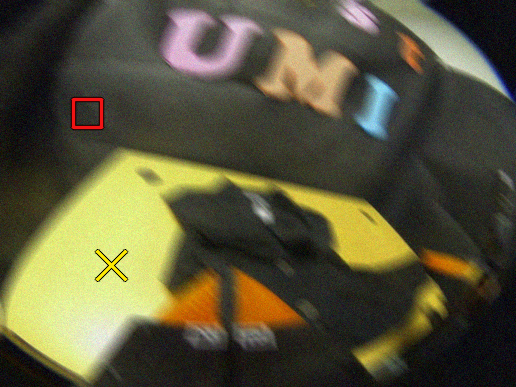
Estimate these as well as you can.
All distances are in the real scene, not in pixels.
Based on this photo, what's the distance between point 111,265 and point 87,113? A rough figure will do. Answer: 649 mm
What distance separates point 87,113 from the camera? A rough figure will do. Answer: 462 mm
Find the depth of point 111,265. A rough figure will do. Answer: 220 mm
